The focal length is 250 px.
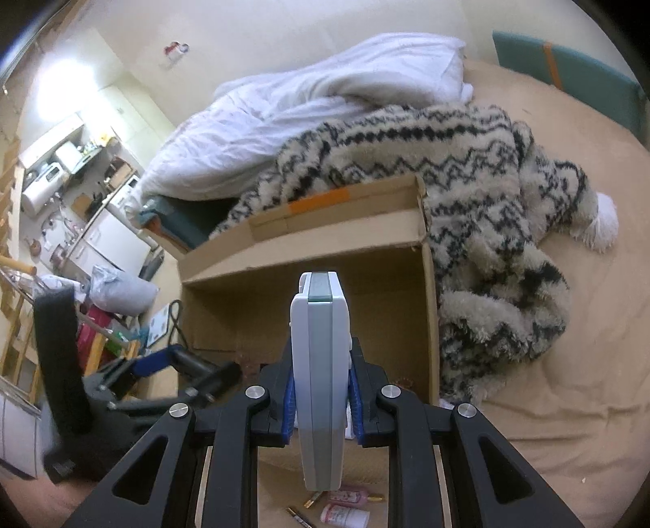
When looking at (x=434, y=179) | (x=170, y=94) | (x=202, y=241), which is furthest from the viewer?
(x=170, y=94)

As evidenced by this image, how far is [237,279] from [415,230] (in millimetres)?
188

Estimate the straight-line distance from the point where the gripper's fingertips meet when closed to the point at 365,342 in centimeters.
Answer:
15.2

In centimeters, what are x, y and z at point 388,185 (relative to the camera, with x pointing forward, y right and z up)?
(32.0, 9.0, 13.3)

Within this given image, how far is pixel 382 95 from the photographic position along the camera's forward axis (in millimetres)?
464

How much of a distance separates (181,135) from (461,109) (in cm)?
75.9

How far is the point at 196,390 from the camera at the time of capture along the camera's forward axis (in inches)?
5.31

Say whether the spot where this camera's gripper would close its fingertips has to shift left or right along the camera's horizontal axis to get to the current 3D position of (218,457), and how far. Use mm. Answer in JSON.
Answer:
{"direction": "left", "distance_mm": 28}

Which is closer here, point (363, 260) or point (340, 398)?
point (340, 398)

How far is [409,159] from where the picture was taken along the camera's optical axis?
331 millimetres

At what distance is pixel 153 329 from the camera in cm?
144.4

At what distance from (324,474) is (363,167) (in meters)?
0.39

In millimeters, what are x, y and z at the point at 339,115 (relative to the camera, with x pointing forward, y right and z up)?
(489, 38, 389)

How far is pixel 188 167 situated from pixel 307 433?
1.806 ft

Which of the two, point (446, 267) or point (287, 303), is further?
point (287, 303)

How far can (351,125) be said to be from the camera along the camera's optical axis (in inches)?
15.11

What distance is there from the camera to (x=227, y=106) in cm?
71.4

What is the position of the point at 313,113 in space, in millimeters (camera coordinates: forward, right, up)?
(479, -22, 384)

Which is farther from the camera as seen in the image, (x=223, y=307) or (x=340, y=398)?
(x=223, y=307)

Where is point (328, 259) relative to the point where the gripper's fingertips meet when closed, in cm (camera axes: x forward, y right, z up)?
(7.6, 0.3, 5.5)

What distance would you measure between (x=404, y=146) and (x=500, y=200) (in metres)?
0.17

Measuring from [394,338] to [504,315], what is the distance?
11.9cm

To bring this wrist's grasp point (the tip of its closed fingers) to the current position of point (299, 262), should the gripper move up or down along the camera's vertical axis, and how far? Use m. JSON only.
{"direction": "up", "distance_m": 0.054}

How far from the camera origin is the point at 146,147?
2.29 m

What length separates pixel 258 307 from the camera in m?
0.35

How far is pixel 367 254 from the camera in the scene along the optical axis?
19.0 cm

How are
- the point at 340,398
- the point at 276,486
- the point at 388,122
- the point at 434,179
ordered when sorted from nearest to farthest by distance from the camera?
the point at 340,398 → the point at 276,486 → the point at 434,179 → the point at 388,122
